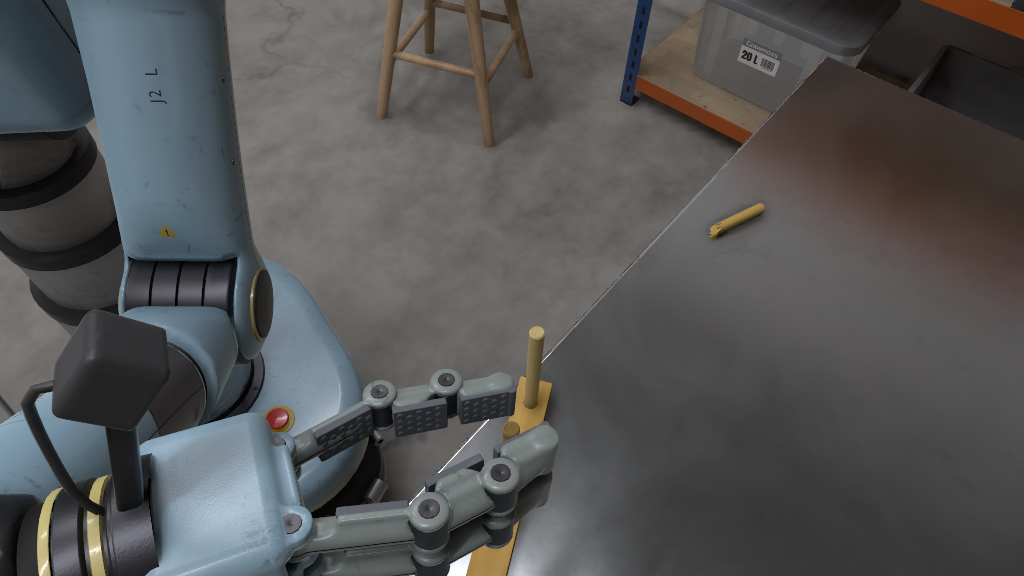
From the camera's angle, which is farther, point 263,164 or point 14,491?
point 263,164

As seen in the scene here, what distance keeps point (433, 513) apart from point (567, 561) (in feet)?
0.666

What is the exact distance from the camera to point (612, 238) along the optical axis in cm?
155.3

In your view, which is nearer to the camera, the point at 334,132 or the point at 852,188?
the point at 852,188

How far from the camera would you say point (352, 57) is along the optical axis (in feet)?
6.337

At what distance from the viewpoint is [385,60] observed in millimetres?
1649

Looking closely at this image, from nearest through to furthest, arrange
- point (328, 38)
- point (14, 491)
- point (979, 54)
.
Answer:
point (14, 491) < point (979, 54) < point (328, 38)

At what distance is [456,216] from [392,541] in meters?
1.372

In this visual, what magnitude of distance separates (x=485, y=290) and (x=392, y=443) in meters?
0.391

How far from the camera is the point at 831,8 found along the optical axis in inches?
59.45

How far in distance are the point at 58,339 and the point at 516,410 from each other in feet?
4.288

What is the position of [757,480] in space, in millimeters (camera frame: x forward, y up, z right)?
(442, -128, 163)

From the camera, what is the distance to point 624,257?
1.521 meters

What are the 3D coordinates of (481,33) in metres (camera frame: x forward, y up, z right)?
(1.529, 0.583, -0.070)

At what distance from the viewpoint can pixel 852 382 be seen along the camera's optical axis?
0.486 metres

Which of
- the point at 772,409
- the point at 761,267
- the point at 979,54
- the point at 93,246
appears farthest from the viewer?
the point at 979,54

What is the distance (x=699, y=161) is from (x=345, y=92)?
972mm

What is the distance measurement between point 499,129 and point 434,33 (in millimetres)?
375

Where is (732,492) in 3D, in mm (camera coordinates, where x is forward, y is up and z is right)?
(437, -134, 144)

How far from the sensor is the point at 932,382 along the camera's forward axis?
48.8 centimetres

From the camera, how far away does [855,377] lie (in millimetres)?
489

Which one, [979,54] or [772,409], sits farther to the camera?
[979,54]

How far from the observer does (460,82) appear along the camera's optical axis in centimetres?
187.5
